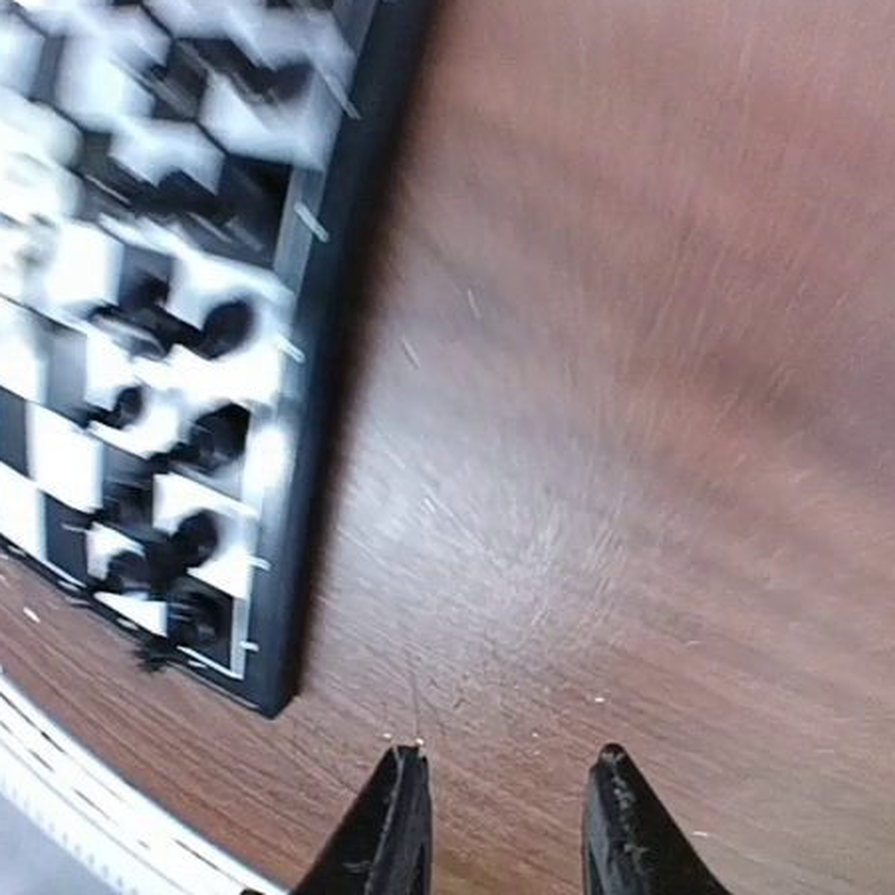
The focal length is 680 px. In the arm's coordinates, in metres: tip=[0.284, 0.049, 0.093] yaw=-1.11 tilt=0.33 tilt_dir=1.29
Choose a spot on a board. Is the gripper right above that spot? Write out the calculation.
Board: at (124, 141)
Going straight down, the gripper lands at: (584, 556)
Offset right in the picture ≈ -0.128 m
Offset up in the picture ≈ 0.120 m
Picture right, in the arm's axes = (cos(yaw), sin(yaw)) = (cos(-1.11), sin(-1.11)) = (0.445, -0.896)
Picture up, in the arm's axes = (-sin(yaw), cos(yaw)) = (0.896, 0.445)
Move = offset right * picture right + offset up * picture up = -0.128 * (0.445, -0.896) + 0.120 * (0.896, 0.445) = (0.051, 0.168) m
New position = tip + move = (0.284, 0.049) + (0.051, 0.168) = (0.335, 0.217) m
Length of the move = sqrt(0.051^2 + 0.168^2) = 0.176 m
Lined up (within 0.02 m)? 0.176 >= 0.02, so no
